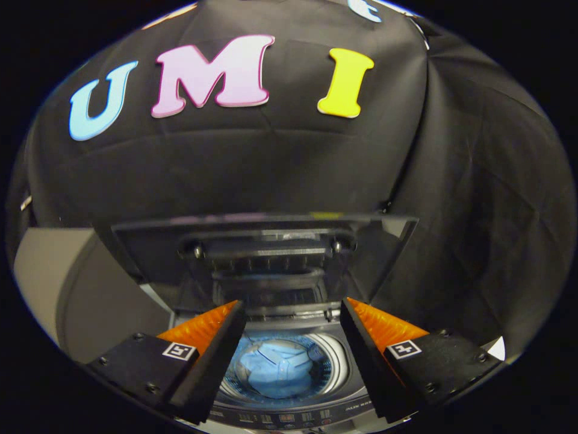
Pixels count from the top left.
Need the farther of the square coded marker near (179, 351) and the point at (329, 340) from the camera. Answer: point at (329, 340)
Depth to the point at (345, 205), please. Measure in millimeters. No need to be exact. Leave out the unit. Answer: 773
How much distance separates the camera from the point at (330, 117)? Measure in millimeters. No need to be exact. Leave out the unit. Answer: 540
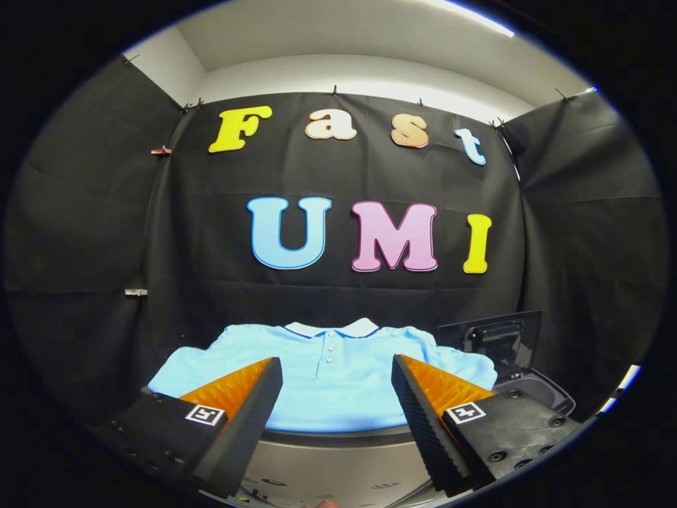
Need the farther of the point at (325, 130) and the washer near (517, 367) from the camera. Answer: point at (325, 130)
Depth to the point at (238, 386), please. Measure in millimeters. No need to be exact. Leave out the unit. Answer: 96
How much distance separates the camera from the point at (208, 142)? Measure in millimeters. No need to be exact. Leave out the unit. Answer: 882
